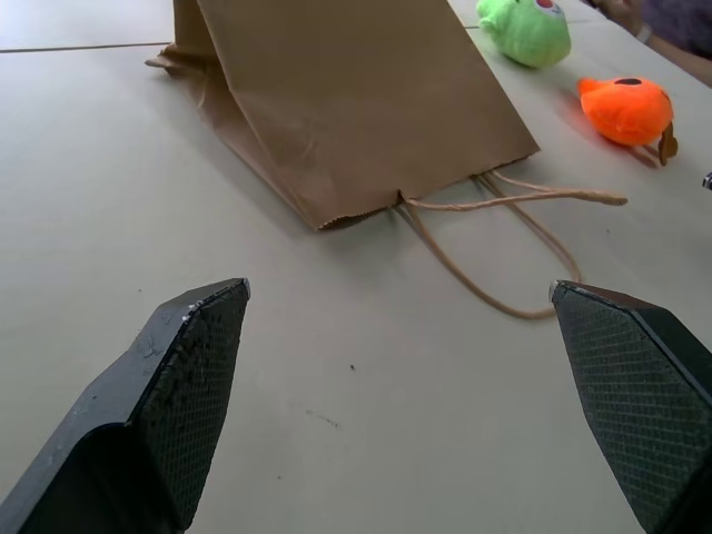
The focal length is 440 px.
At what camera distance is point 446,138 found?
0.276 metres

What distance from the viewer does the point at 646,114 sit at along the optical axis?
1.128 ft

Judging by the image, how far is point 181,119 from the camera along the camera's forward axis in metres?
0.242

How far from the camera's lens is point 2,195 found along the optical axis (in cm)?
17.9

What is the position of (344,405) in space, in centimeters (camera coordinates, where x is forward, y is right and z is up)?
(16.5, -0.5, -5.2)

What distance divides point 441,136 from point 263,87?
0.114 metres

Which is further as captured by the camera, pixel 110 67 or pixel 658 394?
pixel 110 67

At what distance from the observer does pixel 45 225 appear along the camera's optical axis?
0.578ft

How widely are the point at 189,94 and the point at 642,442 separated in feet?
0.887

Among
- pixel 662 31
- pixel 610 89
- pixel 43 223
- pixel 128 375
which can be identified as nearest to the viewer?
pixel 128 375

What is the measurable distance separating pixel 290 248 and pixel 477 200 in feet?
0.415

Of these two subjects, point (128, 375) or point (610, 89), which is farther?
point (610, 89)

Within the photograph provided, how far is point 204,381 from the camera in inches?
2.93

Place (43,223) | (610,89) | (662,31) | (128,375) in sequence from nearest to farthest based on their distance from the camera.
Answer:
(128,375) < (43,223) < (610,89) < (662,31)

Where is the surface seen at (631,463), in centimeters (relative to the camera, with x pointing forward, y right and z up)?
(7.2, 4.6, -3.3)

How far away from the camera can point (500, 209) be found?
27.0 cm

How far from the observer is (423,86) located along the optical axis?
280 mm

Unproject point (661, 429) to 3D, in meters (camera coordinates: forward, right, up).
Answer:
(0.065, 0.046, -0.025)

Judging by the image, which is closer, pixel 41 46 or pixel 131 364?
pixel 131 364

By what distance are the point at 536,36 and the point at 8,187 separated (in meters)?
0.415

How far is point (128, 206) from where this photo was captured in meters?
0.195

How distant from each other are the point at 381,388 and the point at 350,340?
0.023 metres

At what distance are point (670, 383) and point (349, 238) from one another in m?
0.167
